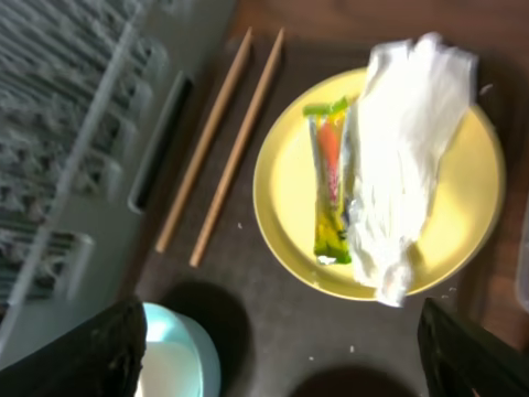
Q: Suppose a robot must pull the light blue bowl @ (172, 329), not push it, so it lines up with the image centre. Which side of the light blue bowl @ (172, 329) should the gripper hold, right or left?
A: right
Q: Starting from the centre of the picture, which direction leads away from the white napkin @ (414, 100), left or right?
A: left
